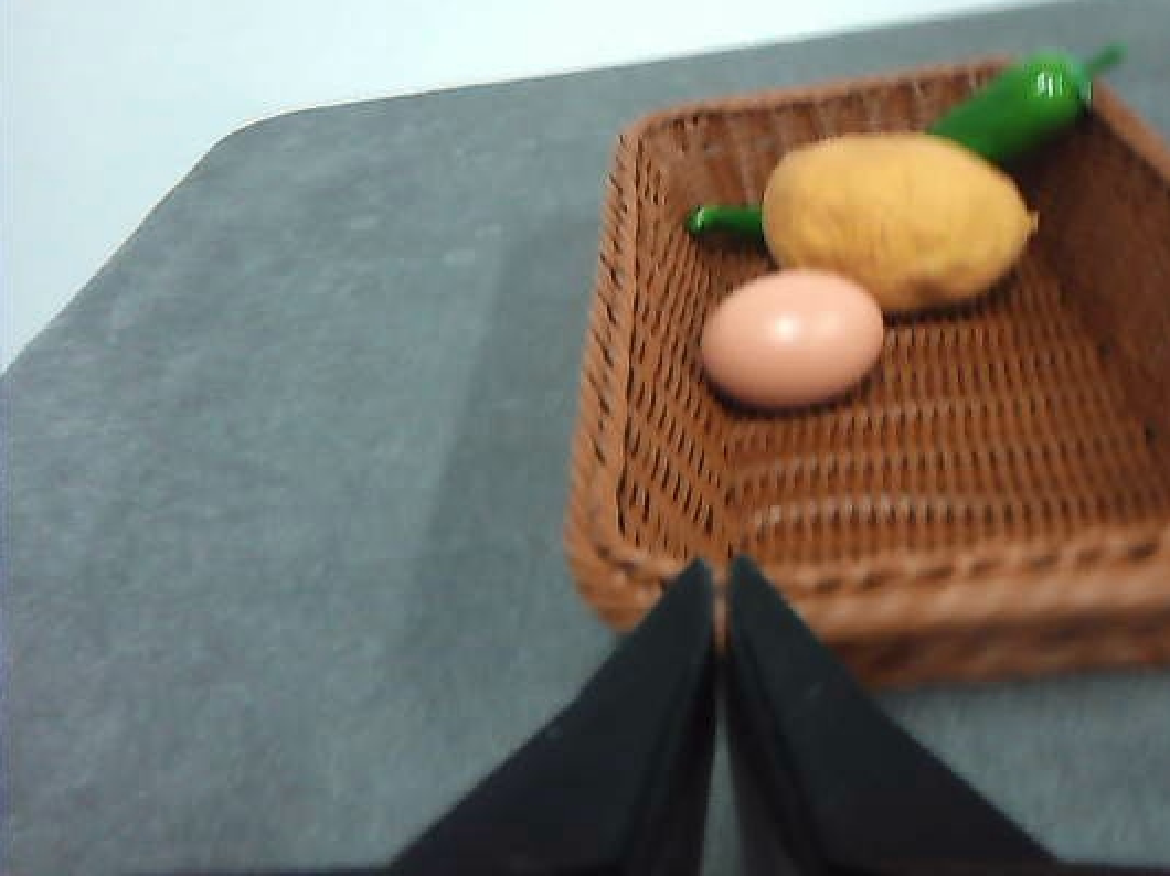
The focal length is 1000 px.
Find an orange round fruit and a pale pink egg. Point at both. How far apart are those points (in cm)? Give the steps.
Orange round fruit: pixel (897, 215), depth ≈ 33.3 cm
Pale pink egg: pixel (793, 340), depth ≈ 30.8 cm
Difference in the image plane ≈ 5.6 cm
Depth difference = 33.3 − 30.8 = 2.5 cm
Straight-line distance = √(difference in the image plane² + depth difference²) = √(5.6² + 2.5²) = 6.1 cm
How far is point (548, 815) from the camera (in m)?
0.072
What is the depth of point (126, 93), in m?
0.681
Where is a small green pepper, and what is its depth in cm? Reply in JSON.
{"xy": [1014, 107], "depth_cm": 38.3}
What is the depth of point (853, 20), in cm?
72.1
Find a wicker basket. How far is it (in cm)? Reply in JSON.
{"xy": [663, 482], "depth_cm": 26.8}
